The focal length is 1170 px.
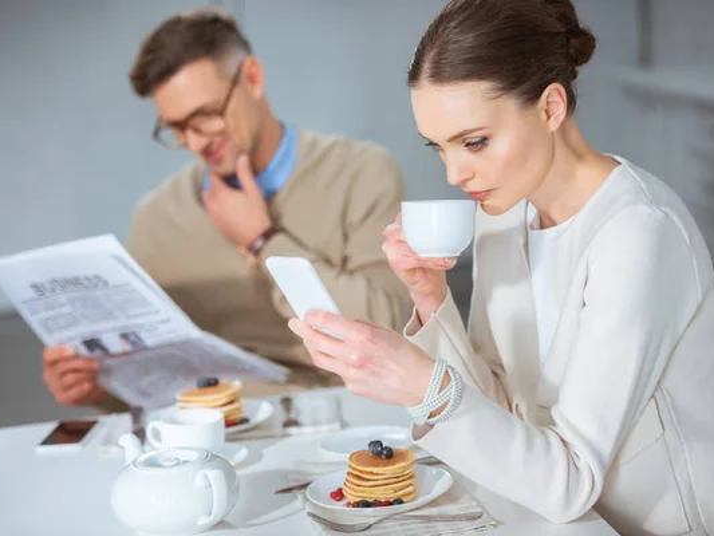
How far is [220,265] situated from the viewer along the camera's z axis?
2.93 metres

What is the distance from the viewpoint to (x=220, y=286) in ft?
9.65

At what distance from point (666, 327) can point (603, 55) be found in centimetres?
219

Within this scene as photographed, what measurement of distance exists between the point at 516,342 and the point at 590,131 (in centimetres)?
187

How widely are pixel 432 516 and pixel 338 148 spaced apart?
1.78 metres

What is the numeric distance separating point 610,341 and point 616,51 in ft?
7.50

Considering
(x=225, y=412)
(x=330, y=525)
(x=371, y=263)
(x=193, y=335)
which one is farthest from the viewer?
(x=371, y=263)

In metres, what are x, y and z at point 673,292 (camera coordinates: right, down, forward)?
(0.38, 0.03, 1.41)

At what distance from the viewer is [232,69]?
2930 mm

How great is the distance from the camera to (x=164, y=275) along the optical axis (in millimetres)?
2946

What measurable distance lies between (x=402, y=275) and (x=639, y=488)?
0.44 meters

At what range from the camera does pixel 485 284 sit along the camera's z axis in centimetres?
178

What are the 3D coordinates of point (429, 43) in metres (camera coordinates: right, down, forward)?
(0.09, -0.29, 1.52)

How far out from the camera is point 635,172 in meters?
1.52

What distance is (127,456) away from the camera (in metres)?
1.58

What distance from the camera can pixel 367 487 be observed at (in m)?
1.43

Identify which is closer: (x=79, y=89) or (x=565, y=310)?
(x=565, y=310)

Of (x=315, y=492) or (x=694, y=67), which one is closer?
(x=315, y=492)

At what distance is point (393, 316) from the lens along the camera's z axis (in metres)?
2.83

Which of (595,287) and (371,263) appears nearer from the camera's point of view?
(595,287)

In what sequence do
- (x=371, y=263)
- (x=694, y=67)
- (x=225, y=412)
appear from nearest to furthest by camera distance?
(x=225, y=412), (x=371, y=263), (x=694, y=67)

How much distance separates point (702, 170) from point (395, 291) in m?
1.46

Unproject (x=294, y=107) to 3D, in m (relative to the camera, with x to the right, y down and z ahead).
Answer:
(-0.17, -0.43, 3.13)
